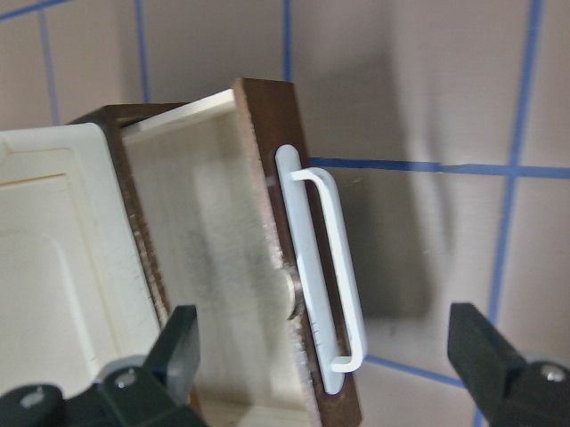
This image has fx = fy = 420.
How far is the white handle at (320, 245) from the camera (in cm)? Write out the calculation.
Actual span ≈ 15.3 cm
Edge pixels: (305, 169), (347, 371)
Apparent span = √((347 - 305)² + (371 - 169)²) = 206 px
Distance = focal length × actual span / apparent span = 420 × 15.3 / 206 = 31.2 cm
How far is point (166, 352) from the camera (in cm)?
11.2
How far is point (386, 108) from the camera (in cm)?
42.4
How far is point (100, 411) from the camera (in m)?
0.09
